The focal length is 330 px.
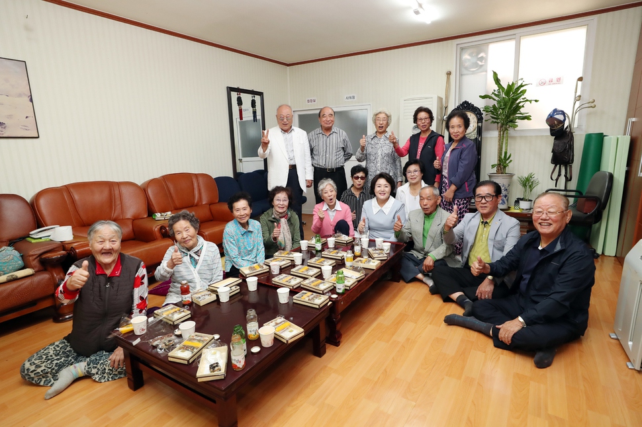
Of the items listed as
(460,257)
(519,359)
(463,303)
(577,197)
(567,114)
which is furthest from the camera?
(567,114)

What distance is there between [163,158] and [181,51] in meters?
1.47

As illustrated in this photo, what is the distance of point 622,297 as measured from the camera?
6.89 feet

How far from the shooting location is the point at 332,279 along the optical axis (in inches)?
89.9

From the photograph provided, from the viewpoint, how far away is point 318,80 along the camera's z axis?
6.04 meters

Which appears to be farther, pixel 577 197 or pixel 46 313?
pixel 577 197

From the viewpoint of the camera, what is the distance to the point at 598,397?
1693 millimetres

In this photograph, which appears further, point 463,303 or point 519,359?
point 463,303

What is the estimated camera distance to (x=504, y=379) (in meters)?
1.85

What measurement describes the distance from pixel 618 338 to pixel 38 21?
17.9 feet

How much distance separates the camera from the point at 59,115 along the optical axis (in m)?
3.39

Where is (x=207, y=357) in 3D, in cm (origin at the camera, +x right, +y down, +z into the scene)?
(-50, 64, 146)

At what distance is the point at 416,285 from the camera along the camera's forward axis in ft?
10.2

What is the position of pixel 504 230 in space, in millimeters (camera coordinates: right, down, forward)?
(1445, 133, 2609)

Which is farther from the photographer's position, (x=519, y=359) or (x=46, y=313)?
(x=46, y=313)

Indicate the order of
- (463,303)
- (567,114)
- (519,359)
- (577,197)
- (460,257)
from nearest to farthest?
(519,359)
(463,303)
(460,257)
(577,197)
(567,114)

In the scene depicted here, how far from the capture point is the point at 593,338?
87.2 inches

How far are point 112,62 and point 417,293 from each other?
162 inches

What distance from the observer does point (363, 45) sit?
5141 mm

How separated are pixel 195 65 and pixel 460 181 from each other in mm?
3826

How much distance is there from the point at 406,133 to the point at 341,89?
1.54 metres

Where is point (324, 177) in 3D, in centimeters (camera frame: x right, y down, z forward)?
(5, -45, 412)

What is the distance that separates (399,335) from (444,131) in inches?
148
